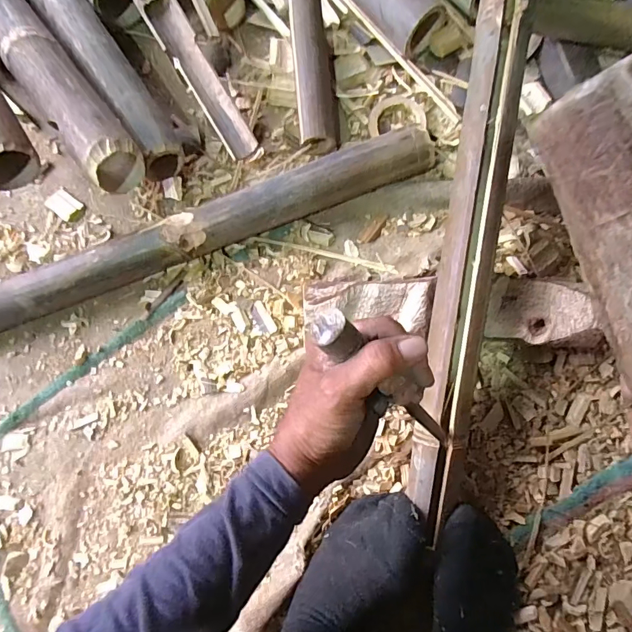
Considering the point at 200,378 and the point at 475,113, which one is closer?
the point at 475,113

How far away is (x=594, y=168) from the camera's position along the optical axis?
0.197m

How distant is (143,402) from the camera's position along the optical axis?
544 mm

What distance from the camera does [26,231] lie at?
0.600 metres

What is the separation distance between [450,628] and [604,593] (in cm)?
18.8

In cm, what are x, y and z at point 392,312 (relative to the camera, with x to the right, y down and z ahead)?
(8.7, -0.4, 49.7)

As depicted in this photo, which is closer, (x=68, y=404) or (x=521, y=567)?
(x=521, y=567)

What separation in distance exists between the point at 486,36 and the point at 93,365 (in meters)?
0.563

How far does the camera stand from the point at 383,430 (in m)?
0.504

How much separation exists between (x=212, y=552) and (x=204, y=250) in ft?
1.175

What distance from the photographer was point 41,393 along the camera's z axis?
55.6 cm

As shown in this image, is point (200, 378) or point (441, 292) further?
point (200, 378)

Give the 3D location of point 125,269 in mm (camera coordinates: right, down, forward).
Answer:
(-218, -53, 529)

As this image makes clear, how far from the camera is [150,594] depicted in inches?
10.08

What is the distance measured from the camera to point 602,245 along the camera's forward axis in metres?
0.212

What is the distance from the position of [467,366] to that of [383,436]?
0.440ft

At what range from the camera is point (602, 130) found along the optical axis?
0.189 meters

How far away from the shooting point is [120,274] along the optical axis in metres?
0.532

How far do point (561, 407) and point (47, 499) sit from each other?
0.609 meters

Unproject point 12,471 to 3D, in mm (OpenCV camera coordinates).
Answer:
(-356, 184, 536)

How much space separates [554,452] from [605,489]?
2.54 inches
